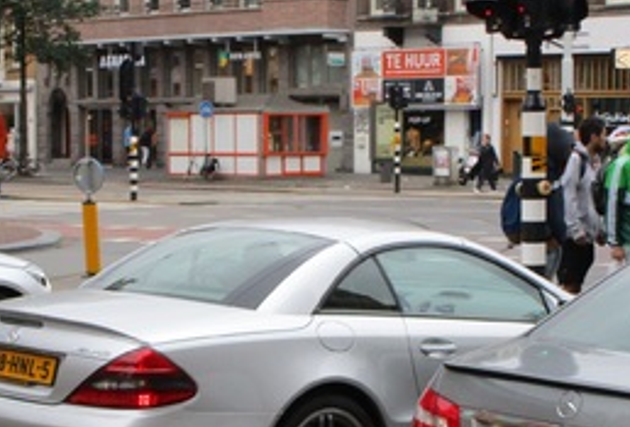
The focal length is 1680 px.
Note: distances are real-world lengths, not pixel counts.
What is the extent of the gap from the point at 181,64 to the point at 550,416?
60.8 m

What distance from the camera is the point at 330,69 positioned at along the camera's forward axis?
59.2 meters

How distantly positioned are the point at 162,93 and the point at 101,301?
58.7m

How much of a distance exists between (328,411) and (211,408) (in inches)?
24.5

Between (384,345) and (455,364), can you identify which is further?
(384,345)

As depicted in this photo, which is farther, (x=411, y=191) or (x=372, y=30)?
(x=372, y=30)

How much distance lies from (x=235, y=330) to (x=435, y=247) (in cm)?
144

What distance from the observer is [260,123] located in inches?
2061

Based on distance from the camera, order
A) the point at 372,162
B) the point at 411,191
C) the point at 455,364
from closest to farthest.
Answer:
1. the point at 455,364
2. the point at 411,191
3. the point at 372,162

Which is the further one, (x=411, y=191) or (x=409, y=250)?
(x=411, y=191)

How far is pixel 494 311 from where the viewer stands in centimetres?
812

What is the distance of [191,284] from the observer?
303 inches

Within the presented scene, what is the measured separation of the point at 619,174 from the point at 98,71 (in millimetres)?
56493

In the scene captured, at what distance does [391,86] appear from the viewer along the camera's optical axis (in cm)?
5093

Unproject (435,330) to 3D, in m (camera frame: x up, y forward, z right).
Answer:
(-0.54, 7.73, 0.56)

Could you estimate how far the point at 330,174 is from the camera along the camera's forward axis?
5795cm

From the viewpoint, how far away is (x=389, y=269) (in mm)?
7824

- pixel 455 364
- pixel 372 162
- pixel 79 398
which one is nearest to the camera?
pixel 455 364

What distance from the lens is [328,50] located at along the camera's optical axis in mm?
59368

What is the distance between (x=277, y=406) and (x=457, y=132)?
49332 millimetres

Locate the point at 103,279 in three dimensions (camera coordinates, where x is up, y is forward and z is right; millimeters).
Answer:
(-319, 8114, -1020)

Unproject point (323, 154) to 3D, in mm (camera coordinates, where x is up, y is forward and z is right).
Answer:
(1895, 54332, 278)

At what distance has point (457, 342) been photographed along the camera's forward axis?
25.5ft
